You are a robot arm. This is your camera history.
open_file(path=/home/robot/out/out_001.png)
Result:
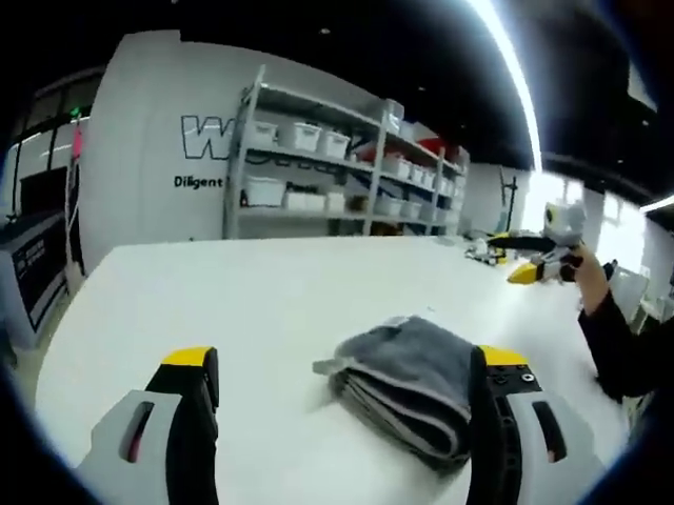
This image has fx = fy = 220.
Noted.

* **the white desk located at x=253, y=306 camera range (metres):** 0.355
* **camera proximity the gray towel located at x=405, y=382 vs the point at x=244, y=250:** gray towel located at x=405, y=382
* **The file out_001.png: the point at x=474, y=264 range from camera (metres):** 0.890
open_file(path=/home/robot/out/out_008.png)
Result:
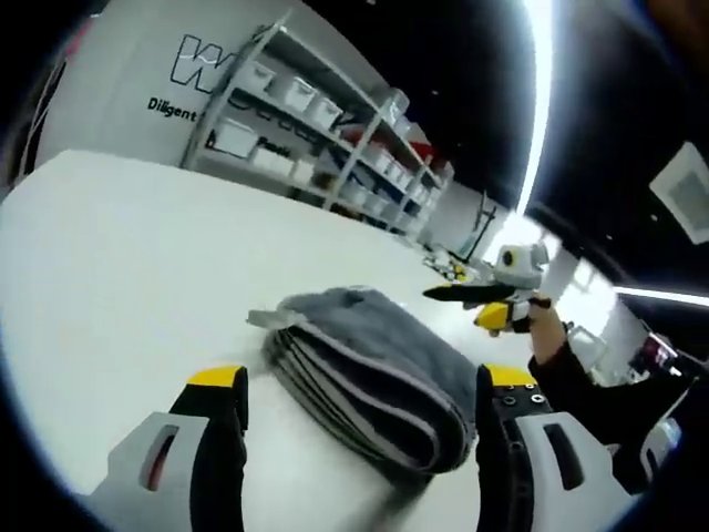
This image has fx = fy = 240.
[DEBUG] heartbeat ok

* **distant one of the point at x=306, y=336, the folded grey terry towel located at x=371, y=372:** point at x=306, y=336
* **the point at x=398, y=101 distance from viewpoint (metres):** 2.224
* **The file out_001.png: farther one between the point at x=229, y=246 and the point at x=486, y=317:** point at x=229, y=246
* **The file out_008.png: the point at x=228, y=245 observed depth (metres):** 0.307
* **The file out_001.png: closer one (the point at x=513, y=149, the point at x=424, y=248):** point at x=424, y=248
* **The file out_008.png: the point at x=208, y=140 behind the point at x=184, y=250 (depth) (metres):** 1.254
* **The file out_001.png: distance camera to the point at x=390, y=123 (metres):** 2.344
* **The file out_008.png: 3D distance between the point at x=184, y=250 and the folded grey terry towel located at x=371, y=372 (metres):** 0.257
